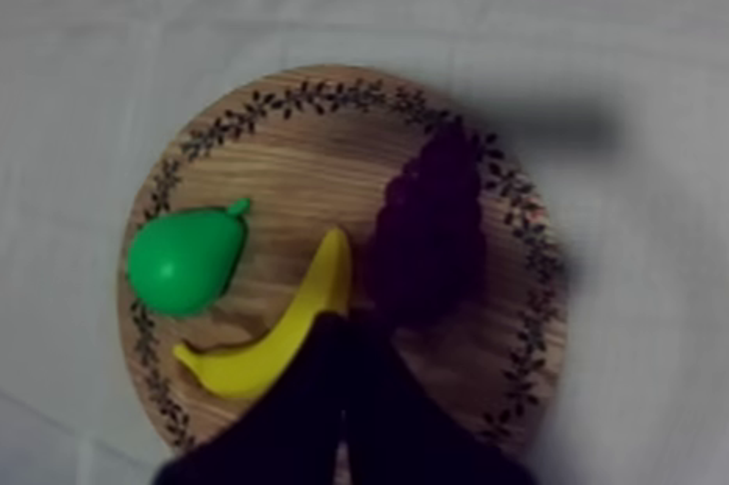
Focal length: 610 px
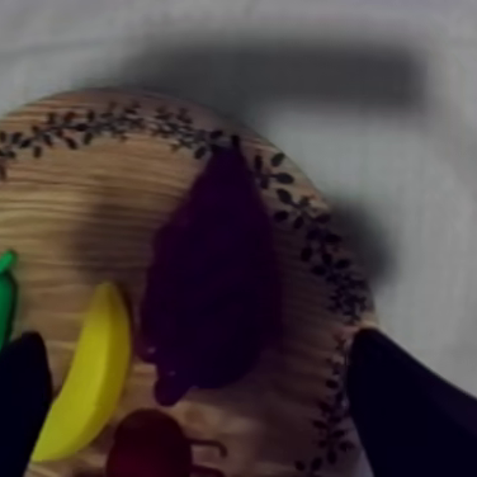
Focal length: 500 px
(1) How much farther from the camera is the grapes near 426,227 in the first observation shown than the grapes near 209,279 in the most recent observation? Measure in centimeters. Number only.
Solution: 11.2
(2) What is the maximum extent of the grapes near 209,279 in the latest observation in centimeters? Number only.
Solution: 9.8
